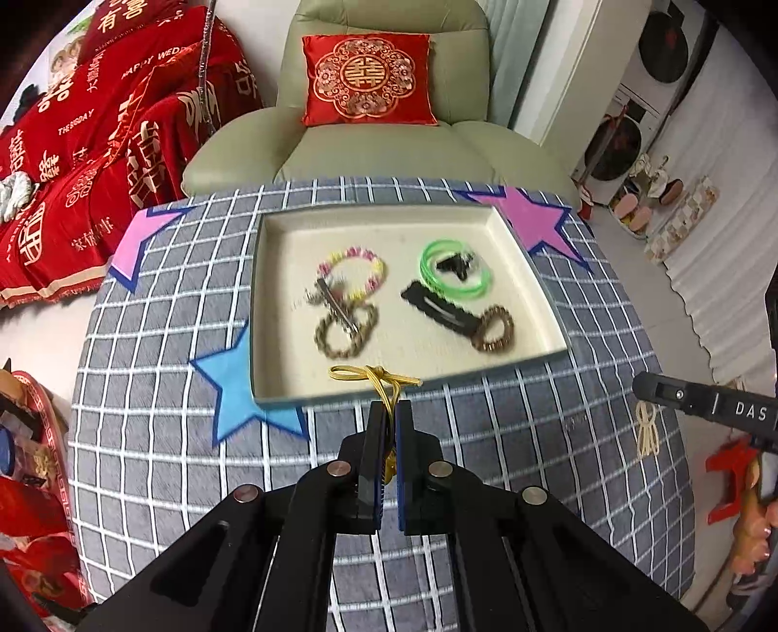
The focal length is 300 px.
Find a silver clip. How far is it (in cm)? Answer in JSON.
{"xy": [336, 308], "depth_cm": 26.4}
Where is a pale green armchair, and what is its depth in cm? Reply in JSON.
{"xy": [266, 146], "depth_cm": 55.8}
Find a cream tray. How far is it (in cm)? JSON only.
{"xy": [406, 341], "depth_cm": 27.3}
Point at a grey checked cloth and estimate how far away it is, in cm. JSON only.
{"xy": [555, 424], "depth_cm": 25.3}
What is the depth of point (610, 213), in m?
1.620
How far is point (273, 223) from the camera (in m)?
0.303
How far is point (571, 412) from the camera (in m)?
0.261
